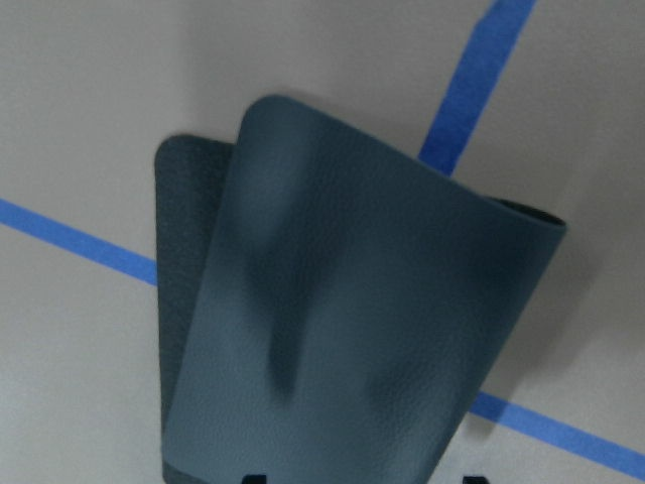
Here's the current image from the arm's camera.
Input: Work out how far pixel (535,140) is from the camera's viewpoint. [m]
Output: 0.12 m
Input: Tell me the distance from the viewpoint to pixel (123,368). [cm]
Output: 18 cm
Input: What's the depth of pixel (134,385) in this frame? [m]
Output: 0.19 m
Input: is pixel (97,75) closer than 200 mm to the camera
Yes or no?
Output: yes
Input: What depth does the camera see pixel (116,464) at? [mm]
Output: 212 mm
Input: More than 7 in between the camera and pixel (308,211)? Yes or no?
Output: no
